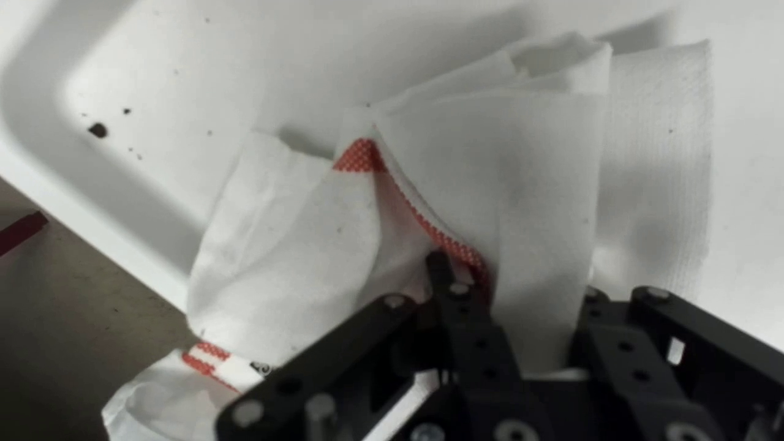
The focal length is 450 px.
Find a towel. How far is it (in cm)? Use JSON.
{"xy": [527, 166], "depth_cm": 12.6}
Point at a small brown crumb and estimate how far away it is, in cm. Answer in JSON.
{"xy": [99, 130], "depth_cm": 16.0}
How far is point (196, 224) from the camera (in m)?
0.174
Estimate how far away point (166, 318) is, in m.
1.069
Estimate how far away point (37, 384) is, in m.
1.144
